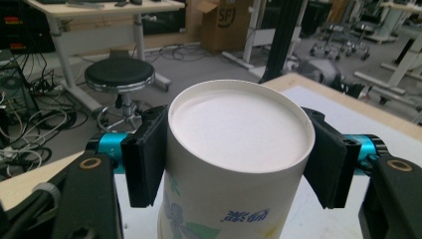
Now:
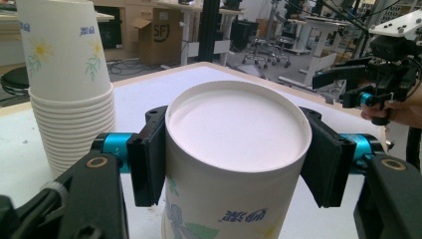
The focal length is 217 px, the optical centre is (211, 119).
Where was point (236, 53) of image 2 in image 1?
[303, 39]
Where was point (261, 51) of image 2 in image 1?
[333, 38]
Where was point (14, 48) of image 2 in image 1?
[94, 36]
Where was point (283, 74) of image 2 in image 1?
[359, 68]
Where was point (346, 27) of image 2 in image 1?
out of view
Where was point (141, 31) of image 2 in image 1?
[206, 16]
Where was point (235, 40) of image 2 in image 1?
[304, 25]
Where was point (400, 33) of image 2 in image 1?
out of view
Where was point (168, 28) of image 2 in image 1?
[234, 12]
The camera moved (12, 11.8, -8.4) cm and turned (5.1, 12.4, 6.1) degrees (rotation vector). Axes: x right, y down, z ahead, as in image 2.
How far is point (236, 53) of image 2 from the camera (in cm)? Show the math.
In image 1: (303, 39)
Lens distortion: small
Without the rotation = (303, 39) rotated by (-5.1, -12.4, -6.1) degrees = (243, 58)
Shift in x = 243 - 236 = 7 px, too small to triangulate
Depth ~ 382.5 cm
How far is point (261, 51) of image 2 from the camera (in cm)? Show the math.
In image 1: (333, 38)
Lens distortion: small
Without the rotation = (333, 38) rotated by (-5.1, -12.4, -6.1) degrees = (268, 56)
Shift in x = 268 - 261 = 7 px, too small to triangulate
Depth ~ 388.1 cm
